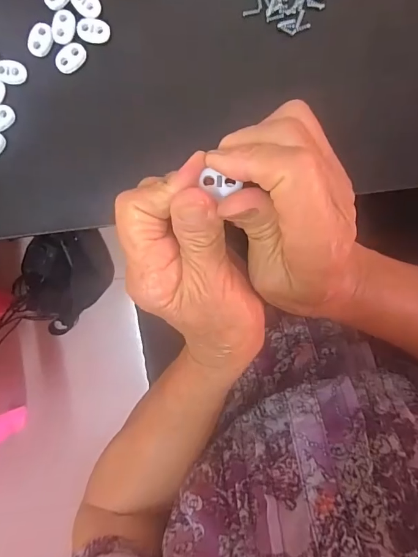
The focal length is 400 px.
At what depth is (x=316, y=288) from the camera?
0.189m

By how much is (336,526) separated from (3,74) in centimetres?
34.8

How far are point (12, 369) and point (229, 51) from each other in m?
1.019

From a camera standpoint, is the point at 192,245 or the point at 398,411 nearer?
the point at 192,245

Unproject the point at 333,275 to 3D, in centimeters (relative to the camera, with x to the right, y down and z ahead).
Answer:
(5.6, -0.2, 17.9)

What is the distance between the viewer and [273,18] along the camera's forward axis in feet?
0.857

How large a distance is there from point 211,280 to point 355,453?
0.477ft

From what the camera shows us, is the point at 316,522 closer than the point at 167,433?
Yes

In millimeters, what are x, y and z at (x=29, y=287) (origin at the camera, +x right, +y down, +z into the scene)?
(-461, 20, 1028)

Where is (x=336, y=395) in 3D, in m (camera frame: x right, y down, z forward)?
(0.086, 0.079, 0.274)

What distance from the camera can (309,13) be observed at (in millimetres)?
260

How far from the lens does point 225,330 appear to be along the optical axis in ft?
0.668

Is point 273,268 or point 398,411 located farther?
point 398,411

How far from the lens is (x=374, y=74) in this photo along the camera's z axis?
26.4cm

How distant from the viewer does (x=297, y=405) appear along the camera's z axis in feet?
0.899

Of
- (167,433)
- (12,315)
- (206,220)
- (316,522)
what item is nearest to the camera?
(206,220)

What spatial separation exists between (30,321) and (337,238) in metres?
1.019

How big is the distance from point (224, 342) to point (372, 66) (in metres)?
0.214

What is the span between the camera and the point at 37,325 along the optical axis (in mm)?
1046

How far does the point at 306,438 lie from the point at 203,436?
7.2 centimetres

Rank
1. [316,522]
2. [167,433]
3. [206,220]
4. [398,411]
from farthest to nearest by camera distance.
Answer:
[167,433] > [398,411] > [316,522] > [206,220]

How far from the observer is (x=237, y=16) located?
265 millimetres

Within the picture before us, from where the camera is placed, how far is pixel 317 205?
0.165 m
